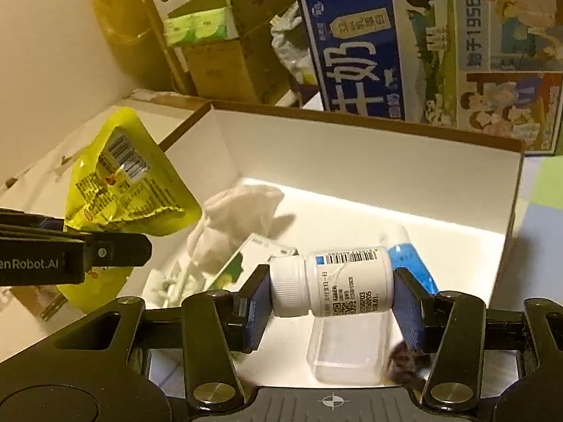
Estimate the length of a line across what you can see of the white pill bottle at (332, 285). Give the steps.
Real size ≈ 2.2 cm
Edge pixels: (329, 251), (335, 315)
Apparent size = √((335 - 329)² + (315 - 251)²) = 64 px
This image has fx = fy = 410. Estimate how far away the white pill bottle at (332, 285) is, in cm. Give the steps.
Depth = focal length × real size / apparent size = 410 × 2.2 / 64 = 14.1 cm
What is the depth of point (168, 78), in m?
1.489
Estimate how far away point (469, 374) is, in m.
0.061
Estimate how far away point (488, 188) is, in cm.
34.6
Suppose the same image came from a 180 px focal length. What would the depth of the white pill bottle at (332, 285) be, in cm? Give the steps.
Depth = focal length × real size / apparent size = 180 × 2.2 / 64 = 6.2 cm
